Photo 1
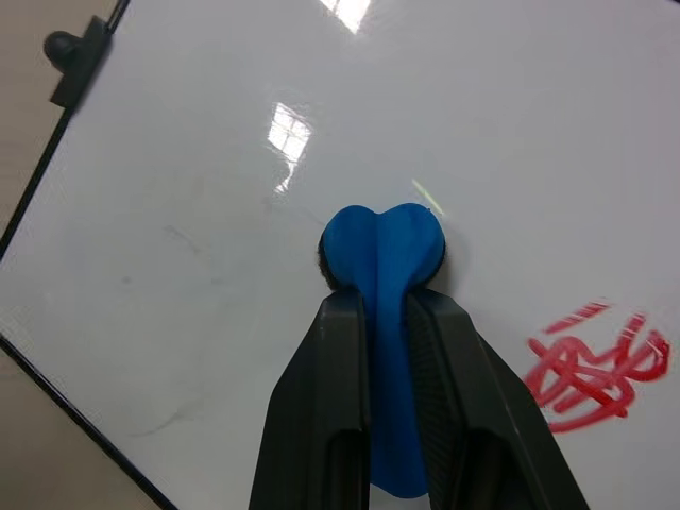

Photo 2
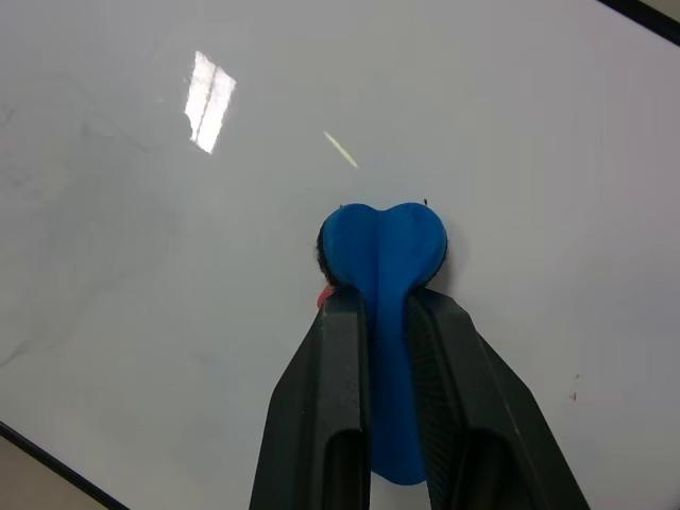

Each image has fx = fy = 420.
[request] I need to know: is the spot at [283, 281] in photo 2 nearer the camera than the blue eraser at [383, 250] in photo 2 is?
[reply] no
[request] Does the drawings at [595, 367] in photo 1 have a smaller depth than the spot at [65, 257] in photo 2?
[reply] yes
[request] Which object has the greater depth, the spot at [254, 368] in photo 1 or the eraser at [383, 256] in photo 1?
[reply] the spot at [254, 368] in photo 1
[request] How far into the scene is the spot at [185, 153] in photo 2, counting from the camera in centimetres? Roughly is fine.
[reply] about 12cm
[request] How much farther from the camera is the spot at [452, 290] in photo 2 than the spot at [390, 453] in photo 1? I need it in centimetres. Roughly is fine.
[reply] 2cm
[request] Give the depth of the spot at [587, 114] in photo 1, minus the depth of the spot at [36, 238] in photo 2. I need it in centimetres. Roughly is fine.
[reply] -3cm
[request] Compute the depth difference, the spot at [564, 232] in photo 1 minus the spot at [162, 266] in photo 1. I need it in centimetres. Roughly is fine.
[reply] about -3cm
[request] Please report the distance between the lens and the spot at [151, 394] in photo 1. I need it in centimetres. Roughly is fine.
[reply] about 14cm
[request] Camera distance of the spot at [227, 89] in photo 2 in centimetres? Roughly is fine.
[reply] about 12cm
